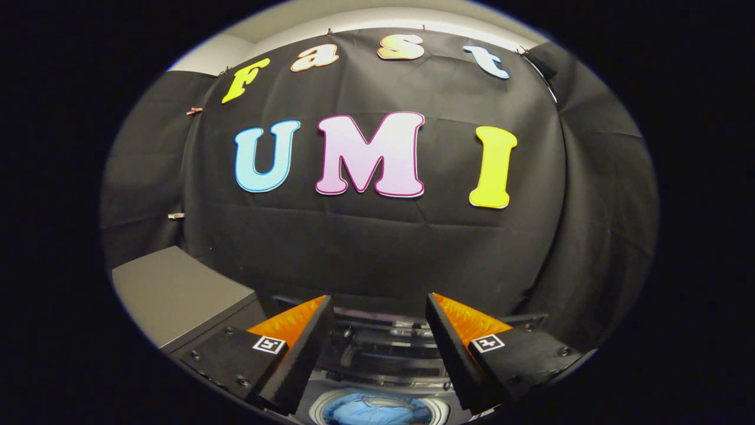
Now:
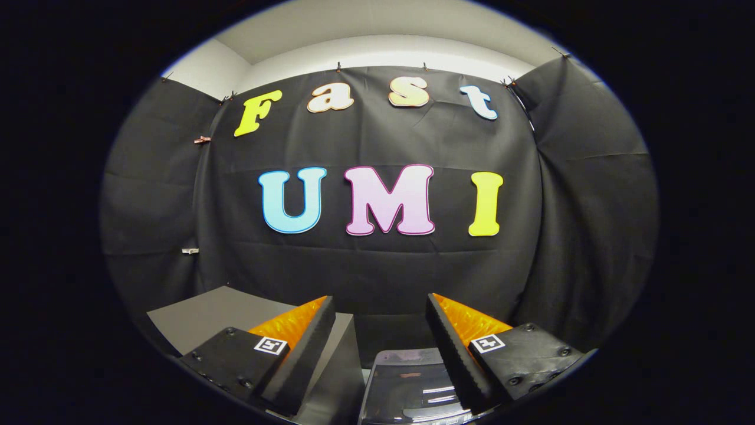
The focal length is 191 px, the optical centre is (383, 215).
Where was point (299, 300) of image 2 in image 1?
[269, 272]
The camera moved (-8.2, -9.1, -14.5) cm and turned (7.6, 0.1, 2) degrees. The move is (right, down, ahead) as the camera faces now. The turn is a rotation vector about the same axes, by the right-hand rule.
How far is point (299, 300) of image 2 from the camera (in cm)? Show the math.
Match in image 1: (269, 272)
Lens distortion: too large to triangulate
Depth ≈ 81.5 cm
